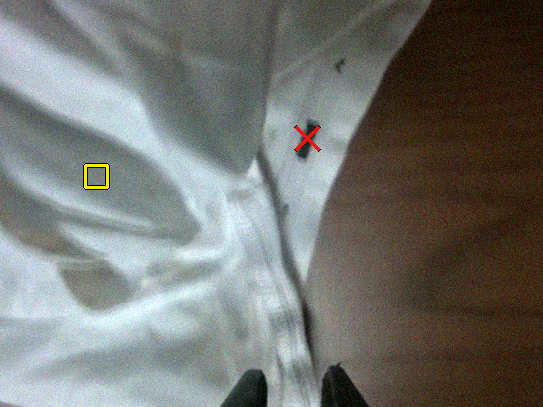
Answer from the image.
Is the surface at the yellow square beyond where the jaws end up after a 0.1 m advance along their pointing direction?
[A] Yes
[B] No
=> [B]
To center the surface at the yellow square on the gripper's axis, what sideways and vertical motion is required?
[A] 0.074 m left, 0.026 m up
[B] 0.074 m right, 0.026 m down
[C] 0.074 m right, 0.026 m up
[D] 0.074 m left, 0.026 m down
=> [A]
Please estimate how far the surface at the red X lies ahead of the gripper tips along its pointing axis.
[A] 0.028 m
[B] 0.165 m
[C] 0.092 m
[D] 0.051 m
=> [C]
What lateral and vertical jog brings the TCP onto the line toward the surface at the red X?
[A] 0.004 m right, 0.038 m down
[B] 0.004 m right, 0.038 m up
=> [B]
